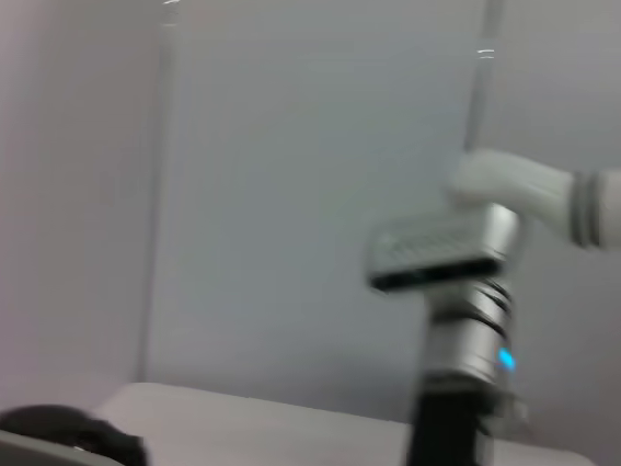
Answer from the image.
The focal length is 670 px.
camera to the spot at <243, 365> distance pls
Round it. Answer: 90cm.
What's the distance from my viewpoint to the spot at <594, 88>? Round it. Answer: 81cm.
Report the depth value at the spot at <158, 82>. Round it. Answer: 83cm.
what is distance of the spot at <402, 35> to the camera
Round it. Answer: 82cm.
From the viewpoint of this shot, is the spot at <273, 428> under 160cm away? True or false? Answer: True.
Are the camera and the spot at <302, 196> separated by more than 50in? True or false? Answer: False.
